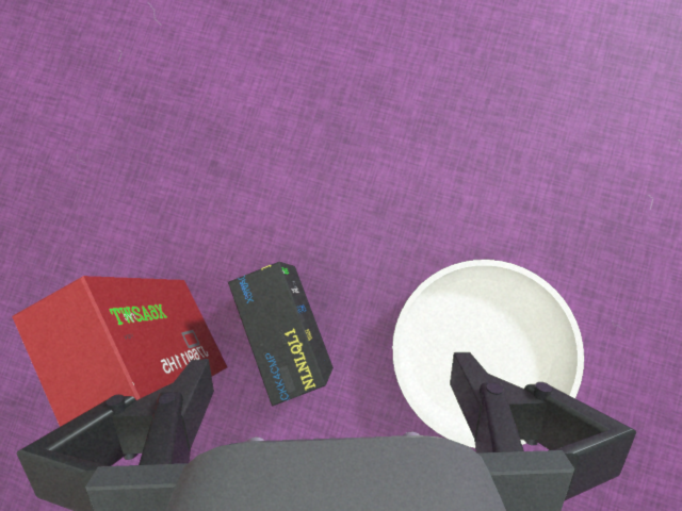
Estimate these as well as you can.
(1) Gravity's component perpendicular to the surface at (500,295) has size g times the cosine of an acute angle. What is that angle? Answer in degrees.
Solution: 0 degrees
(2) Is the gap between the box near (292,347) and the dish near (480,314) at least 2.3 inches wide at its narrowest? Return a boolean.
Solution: false
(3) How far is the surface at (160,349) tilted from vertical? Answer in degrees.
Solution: 0 degrees
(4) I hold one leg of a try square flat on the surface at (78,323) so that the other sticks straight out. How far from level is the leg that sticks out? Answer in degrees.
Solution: 90 degrees
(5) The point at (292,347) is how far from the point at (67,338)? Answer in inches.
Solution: 3.2 inches
